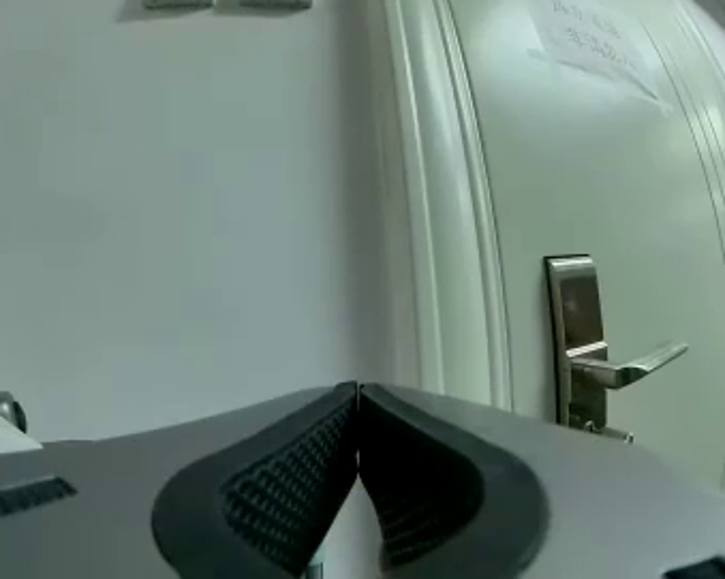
measured distance the point at (306,127) to the paper notice at (591,30): 55.7 cm
the point at (448,26) compared to the paper notice at (591,30), nearer: The point at (448,26)
distance from camera to the point at (103,379): 22.1 cm
depth to the point at (306,127): 26.5 cm
